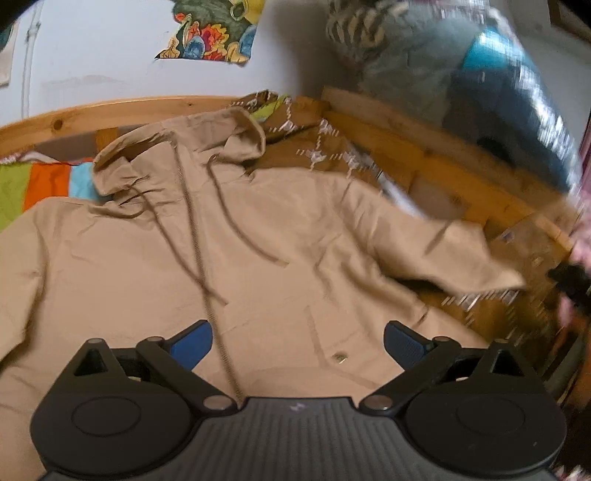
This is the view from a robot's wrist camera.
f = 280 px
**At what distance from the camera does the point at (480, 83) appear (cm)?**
33 centimetres

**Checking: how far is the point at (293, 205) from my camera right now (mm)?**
459 millimetres

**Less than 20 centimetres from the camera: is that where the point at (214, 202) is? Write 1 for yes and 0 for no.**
0

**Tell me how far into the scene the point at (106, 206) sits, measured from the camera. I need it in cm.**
35 centimetres

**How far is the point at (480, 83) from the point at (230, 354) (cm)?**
58 centimetres

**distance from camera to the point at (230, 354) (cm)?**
28 centimetres

